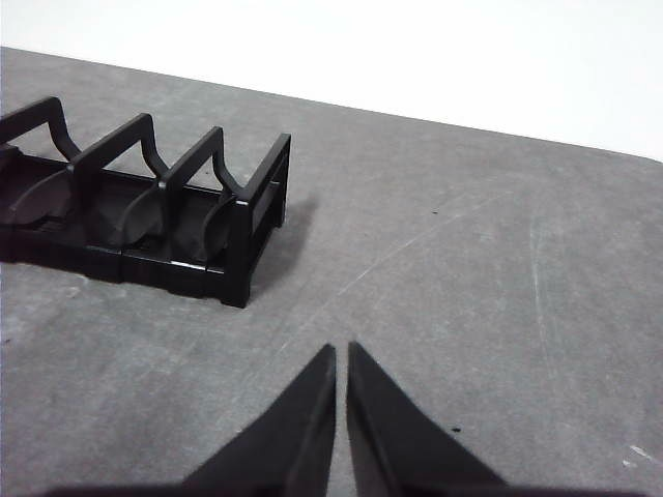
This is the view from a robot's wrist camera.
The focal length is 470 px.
Depth check: which is nearer the camera, the surface at (506,347) or the surface at (29,150)?
=> surface at (506,347)
Is it the surface at (379,411) or the surface at (595,445) that's closer to the camera?
=> surface at (379,411)
how far apart the surface at (379,411) and the surface at (615,272)
Answer in centimeters. Round it. Leave out the unit.
=> 40
Need to know the nearer one: the surface at (647,424) or the surface at (615,272).
=> surface at (647,424)
depth of the surface at (186,280)
Answer in centimeters. Round it. Leave out the unit.
=> 30
Estimate how far the surface at (29,150) lies from the surface at (186,280) in the physical scene. Answer in centimeters. Round it. Leave out the unit.
=> 26
